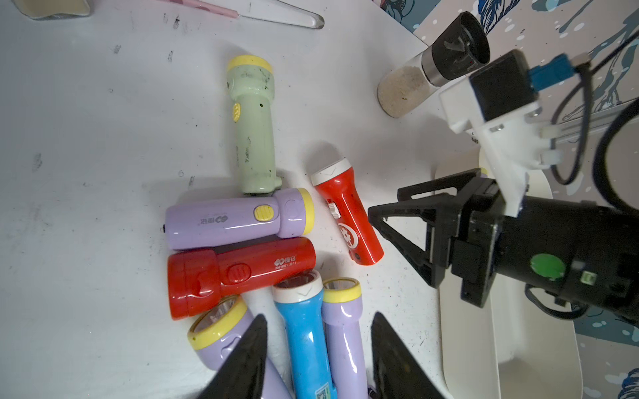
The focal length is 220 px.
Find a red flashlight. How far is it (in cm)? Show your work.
Location: (333, 180)
Edges: (327, 166), (377, 261)
Apparent size = √((377 − 327)² + (261 − 166)²) = 107 px
Actual size ≈ 11.5 cm
Depth = focal length × actual size ÷ apparent size = 220 × 11.5 ÷ 107 = 23.6 cm
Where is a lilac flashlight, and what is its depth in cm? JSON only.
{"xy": [342, 308], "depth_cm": 21.5}
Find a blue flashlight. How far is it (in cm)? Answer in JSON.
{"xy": [298, 294], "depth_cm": 19.1}
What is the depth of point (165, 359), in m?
0.18
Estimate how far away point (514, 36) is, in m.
0.46
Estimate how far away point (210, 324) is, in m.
0.16
